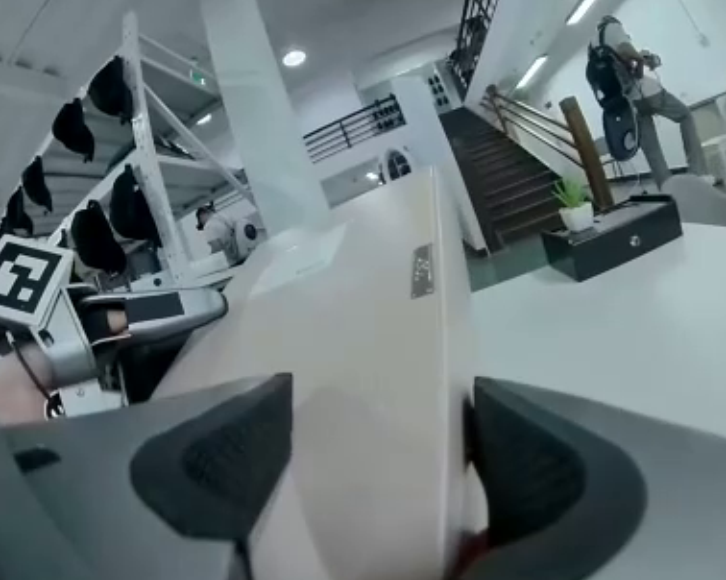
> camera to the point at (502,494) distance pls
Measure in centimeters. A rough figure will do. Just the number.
7
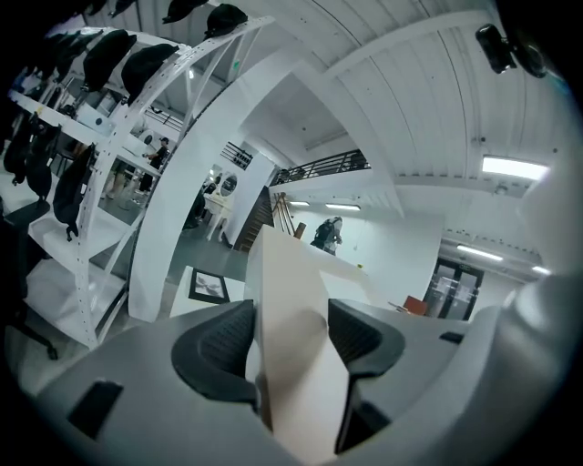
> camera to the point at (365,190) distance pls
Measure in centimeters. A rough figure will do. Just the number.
304
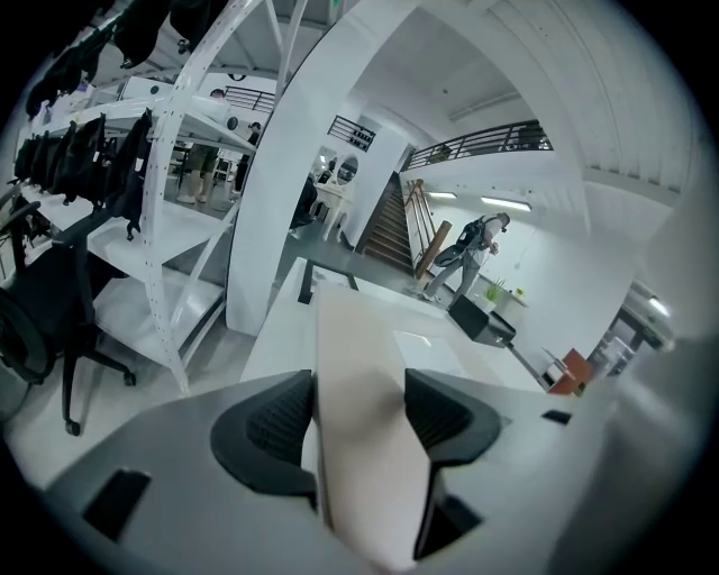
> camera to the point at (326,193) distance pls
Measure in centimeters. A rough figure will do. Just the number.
254
